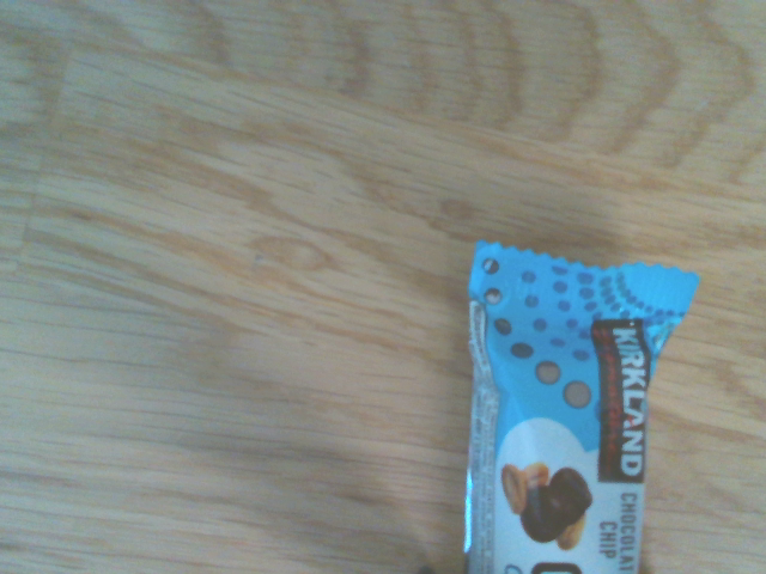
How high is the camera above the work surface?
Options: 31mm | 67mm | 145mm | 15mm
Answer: 145mm
